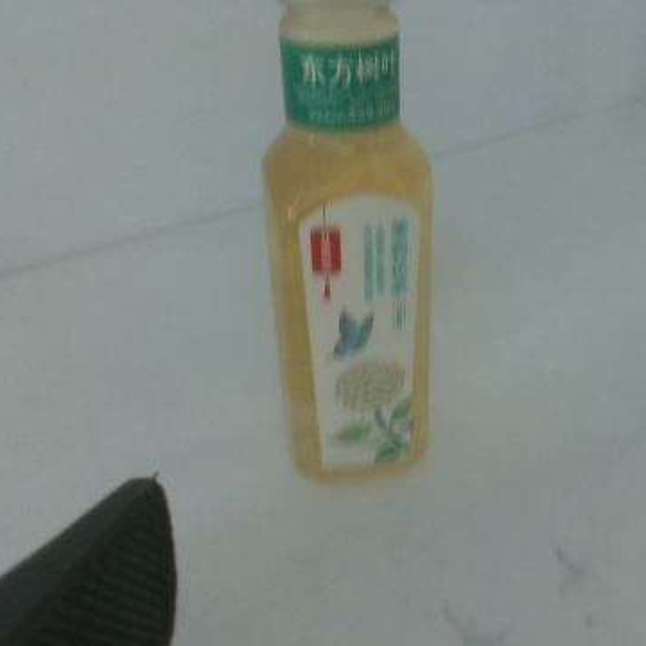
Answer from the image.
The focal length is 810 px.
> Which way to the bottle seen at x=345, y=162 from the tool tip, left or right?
left
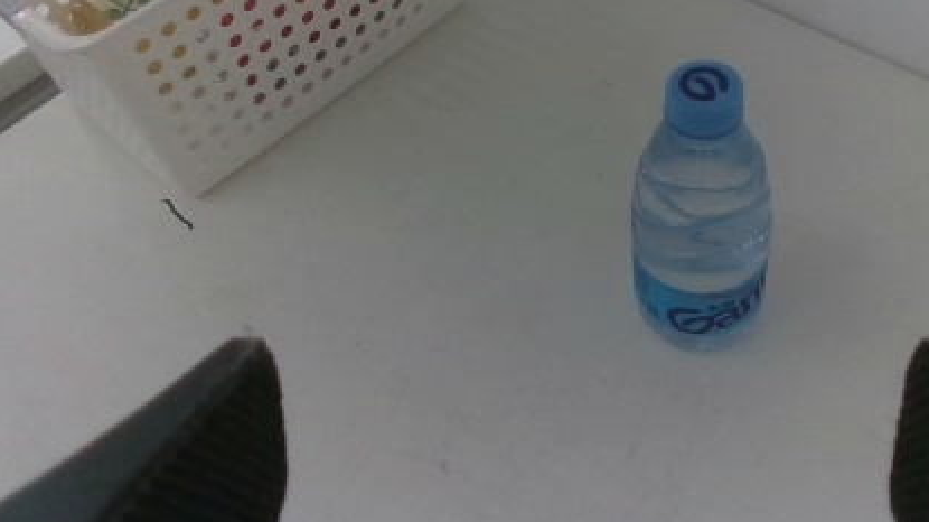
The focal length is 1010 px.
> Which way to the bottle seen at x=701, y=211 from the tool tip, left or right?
right
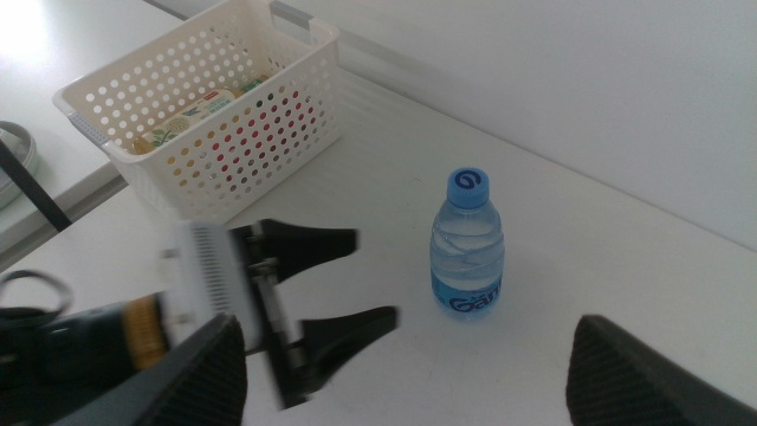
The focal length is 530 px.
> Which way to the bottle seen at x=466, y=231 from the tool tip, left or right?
right
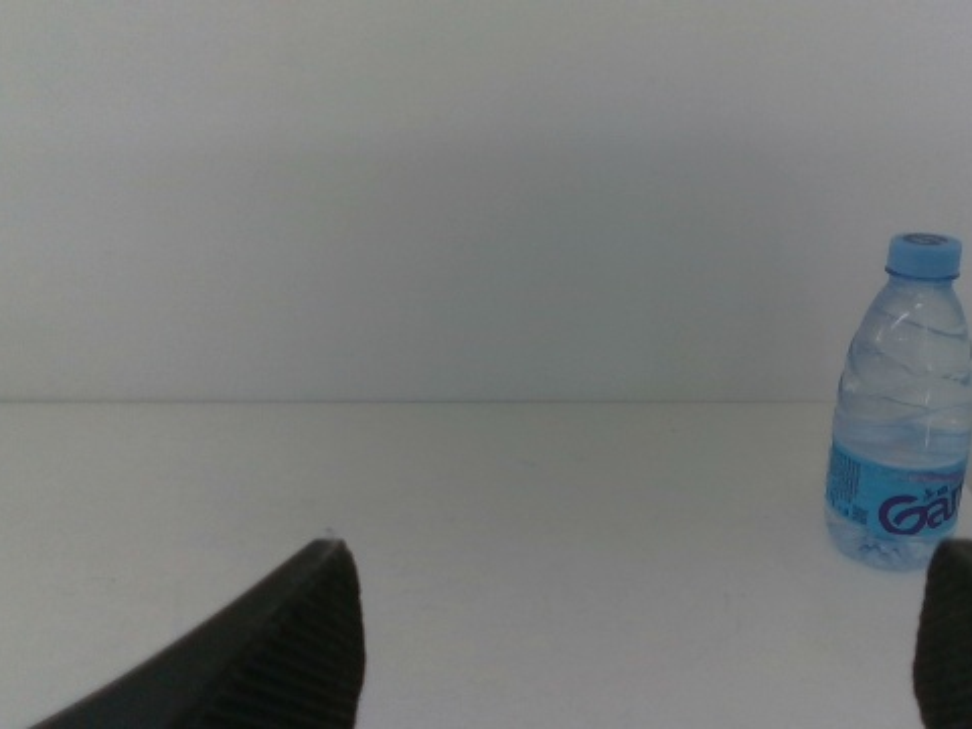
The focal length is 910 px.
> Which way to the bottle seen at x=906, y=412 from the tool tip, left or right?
right
